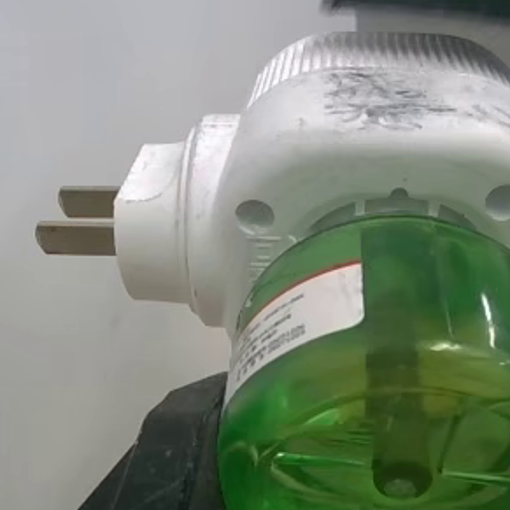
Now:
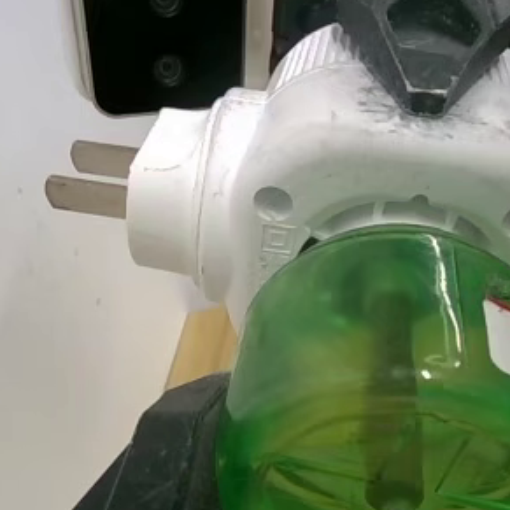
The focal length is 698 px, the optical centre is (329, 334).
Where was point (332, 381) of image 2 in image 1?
moved
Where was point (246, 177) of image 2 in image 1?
moved
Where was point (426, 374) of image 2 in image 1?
moved
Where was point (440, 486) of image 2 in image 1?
on the gripper
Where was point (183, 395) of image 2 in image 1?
on the gripper
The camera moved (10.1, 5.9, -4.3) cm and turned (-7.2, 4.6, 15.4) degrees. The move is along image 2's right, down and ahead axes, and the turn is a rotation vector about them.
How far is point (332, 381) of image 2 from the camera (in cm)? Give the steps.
Match in image 1: it moved, so can't triangulate
Depth by eye ≈ 7.2 cm
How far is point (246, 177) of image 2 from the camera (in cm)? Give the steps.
Match in image 1: it moved, so can't triangulate
Depth by eye ≈ 9.4 cm
